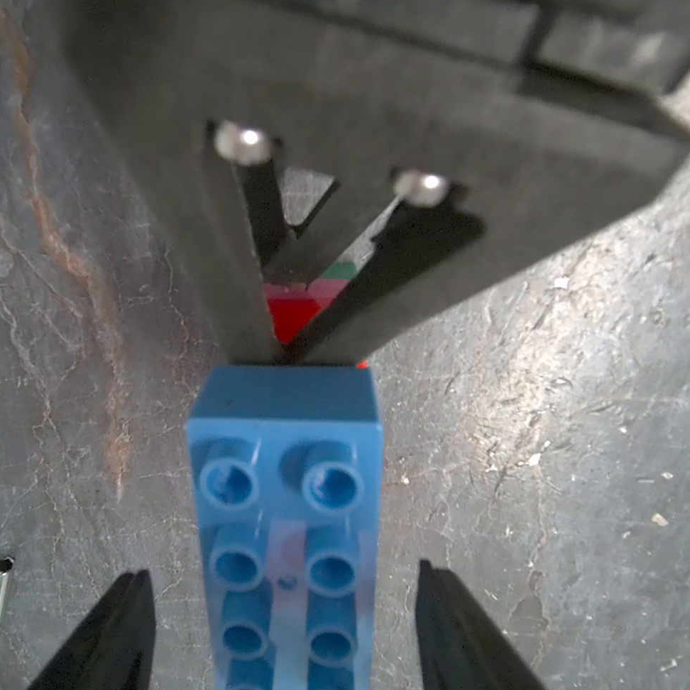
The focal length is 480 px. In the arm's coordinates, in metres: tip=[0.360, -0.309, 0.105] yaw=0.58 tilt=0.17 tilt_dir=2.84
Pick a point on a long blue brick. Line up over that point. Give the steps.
Long blue brick: at (285, 512)
Where the gripper would land: (277, 606)
Gap right in the picture ~ 0.002 m
Gap up in the picture ~ 0.025 m
Picture right, in the arm's axes = (cos(yaw), sin(yaw)) = (cos(0.58), sin(0.58)) = (0.836, 0.548)
Picture up, in the arm's axes = (-sin(yaw), cos(yaw)) = (-0.548, 0.836)
Move = gap right * picture right + gap up * picture up = 0.002 * (0.836, 0.548) + 0.025 * (-0.548, 0.836) = (-0.012, 0.022) m
Goal = tip + move = (0.360, -0.309) + (-0.012, 0.022) = (0.348, -0.287) m
Length of the move = sqrt((-0.012)**2 + 0.022**2) = 0.025 m
Lined up to begin with (within 0.02 m)? 0.025 >= 0.02, so no
